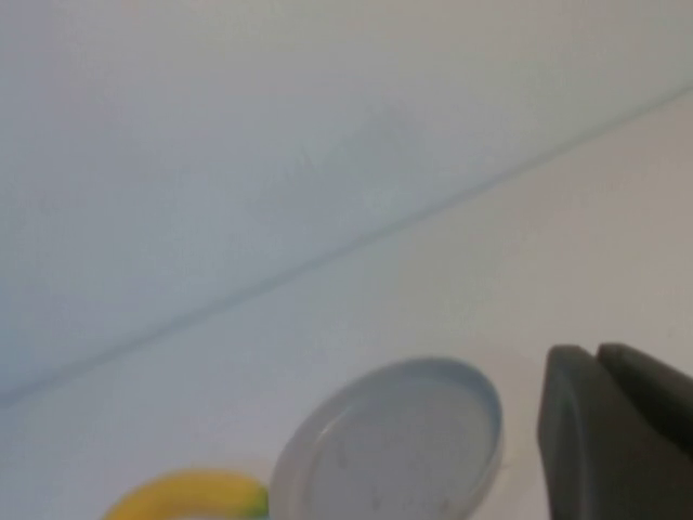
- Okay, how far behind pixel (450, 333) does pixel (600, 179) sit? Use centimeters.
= 10.0
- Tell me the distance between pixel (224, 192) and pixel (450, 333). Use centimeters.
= 37.0
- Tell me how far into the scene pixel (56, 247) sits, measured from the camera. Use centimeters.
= 86.2
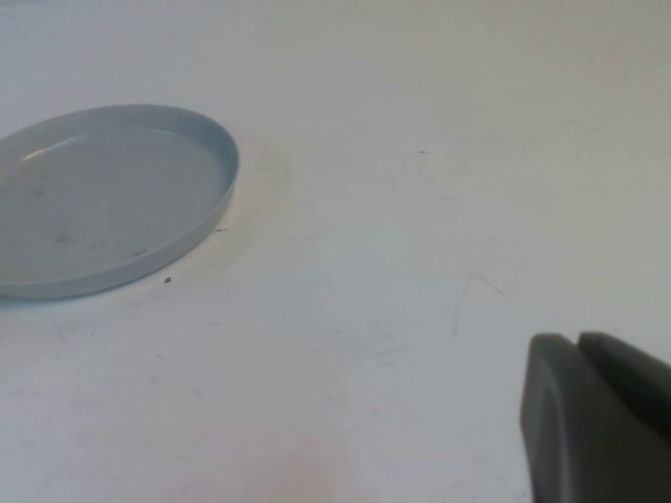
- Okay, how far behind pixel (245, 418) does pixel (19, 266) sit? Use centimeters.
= 9.1
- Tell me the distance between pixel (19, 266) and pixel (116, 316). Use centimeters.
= 8.1
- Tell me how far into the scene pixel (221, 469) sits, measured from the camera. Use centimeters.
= 26.1
